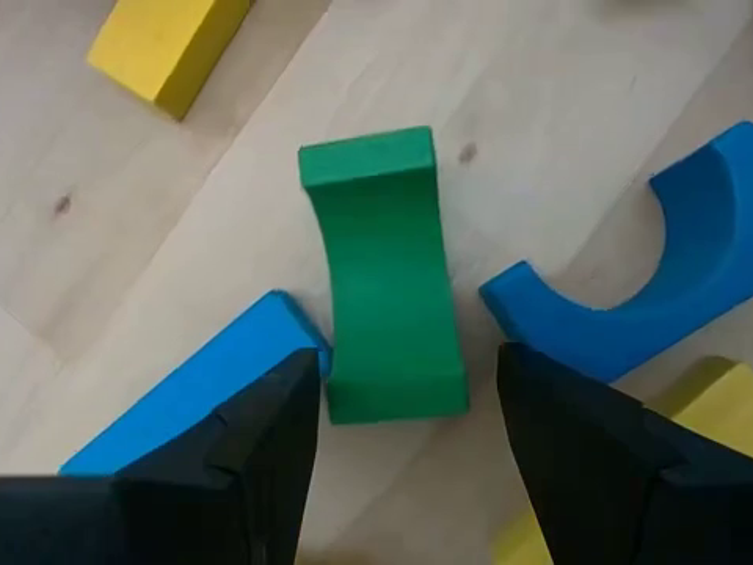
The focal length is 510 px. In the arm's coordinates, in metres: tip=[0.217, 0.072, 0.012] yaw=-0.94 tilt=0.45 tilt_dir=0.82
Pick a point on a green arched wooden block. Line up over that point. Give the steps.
Green arched wooden block: at (385, 275)
Spot straight below the gripper: (404, 376)
Offset right in the picture ≈ -0.003 m
Offset up in the picture ≈ 0.022 m
Picture right, in the arm's axes = (cos(yaw), sin(yaw)) = (cos(-0.94), sin(-0.94)) = (0.590, -0.808)
Picture up, in the arm's axes = (-sin(yaw), cos(yaw)) = (0.808, 0.590)
Move = offset right × picture right + offset up × picture up = -0.003 × (0.590, -0.808) + 0.022 × (0.808, 0.590) = (0.016, 0.015) m
Target = tip + move = (0.217, 0.072) + (0.016, 0.015) = (0.233, 0.087) m
Length of the move = √(0.016² + 0.015²) = 0.022 m
Lined up to begin with (within 0.02 m)? 0.022 ≥ 0.02, so no
